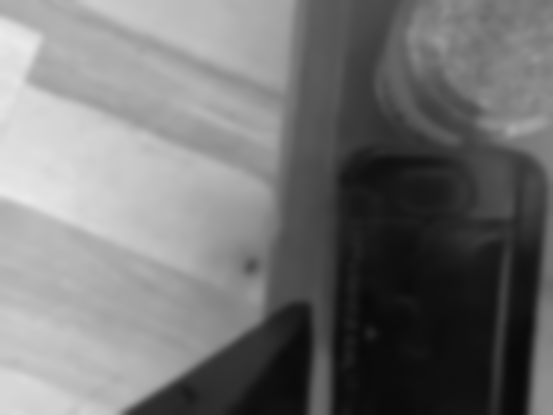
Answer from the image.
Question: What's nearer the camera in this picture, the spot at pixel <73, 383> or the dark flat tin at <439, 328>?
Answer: The dark flat tin at <439, 328>

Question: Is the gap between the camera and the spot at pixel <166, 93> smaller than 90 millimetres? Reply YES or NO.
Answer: NO

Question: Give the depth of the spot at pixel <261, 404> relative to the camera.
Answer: 72 millimetres

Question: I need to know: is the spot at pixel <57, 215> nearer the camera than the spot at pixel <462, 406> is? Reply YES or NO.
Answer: NO

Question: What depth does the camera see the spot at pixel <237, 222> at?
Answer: 168 millimetres

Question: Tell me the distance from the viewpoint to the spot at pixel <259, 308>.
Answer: 169 millimetres

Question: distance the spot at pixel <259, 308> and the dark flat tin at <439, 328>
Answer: 93 millimetres

